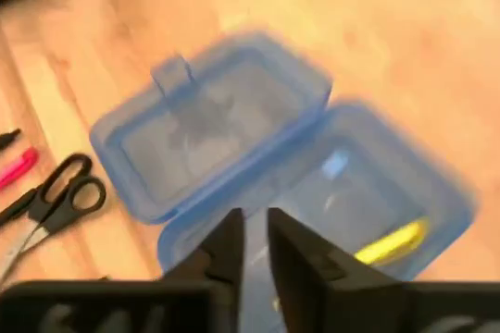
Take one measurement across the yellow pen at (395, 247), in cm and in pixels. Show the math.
Real span: about 2.0 cm
Opposite edges: (388, 233), (400, 256)
Span in pixels = sqrt((400 - 388)^2 + (256 - 233)^2) = 26 px
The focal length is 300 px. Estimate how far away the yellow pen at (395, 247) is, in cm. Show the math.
Distance = focal length * real span / span in pixels = 300 * 2.0 / 26 = 23.1 cm
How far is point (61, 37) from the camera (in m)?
0.383
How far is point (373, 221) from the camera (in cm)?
25.2
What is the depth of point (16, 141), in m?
0.323
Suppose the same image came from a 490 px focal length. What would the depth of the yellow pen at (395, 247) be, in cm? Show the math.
Distance = focal length * real span / span in pixels = 490 * 2.0 / 26 = 37.7 cm
